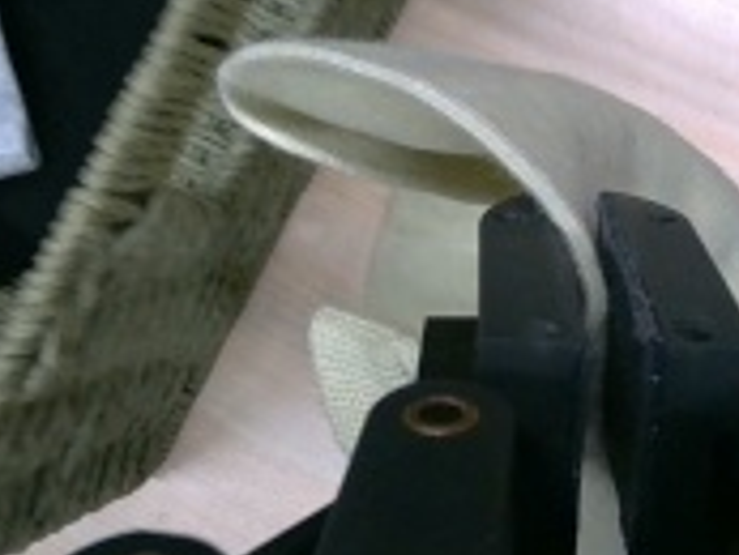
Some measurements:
Of the two, pixel <557, 360> and pixel <113, 433>, the farther is pixel <113, 433>.
Of the two, pixel <245, 296> and pixel <126, 283>, the farther is pixel <245, 296>.
Of the two, pixel <335, 27> and pixel <275, 266>, the farther is pixel <275, 266>.
The distance of pixel <113, 433> from pixel <275, 266> is about 6.9 centimetres.
Pixel <301, 292> has a depth from the camera of 28.2 centimetres.
